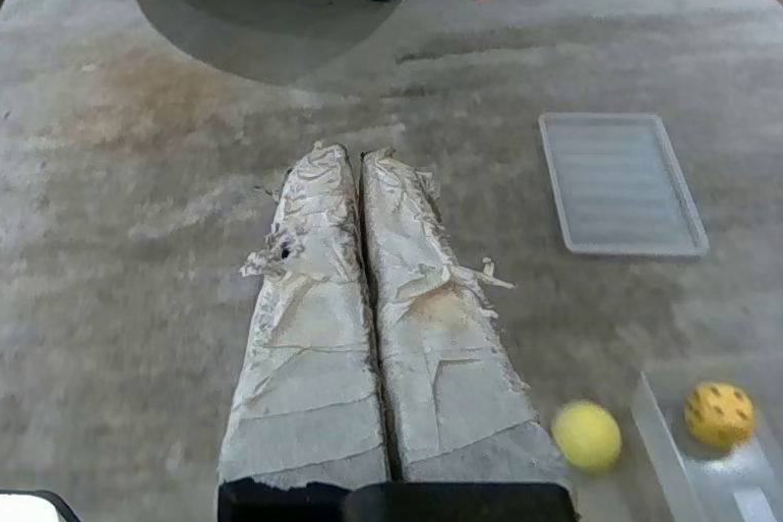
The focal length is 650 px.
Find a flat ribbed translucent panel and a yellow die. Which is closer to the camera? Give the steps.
Flat ribbed translucent panel: at (620, 182), depth ≈ 94.3 cm
Yellow die: at (718, 413), depth ≈ 66.6 cm
Comparison: 66.6 < 94.3
Closer to the camera: yellow die
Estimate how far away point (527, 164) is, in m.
0.983
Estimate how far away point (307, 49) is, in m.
1.211
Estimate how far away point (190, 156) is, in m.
1.052
